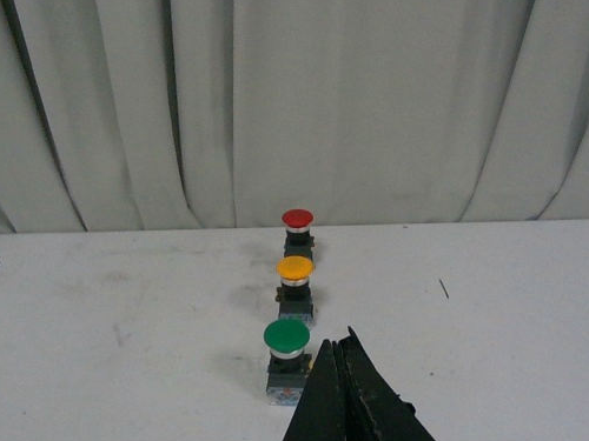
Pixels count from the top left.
The green button at (286, 336) is approximately 37mm in width.
The distance between the lens and the yellow button at (295, 267) is 474mm.
The distance separating the red button at (295, 219) and the yellow button at (295, 267) is roughly 106mm.
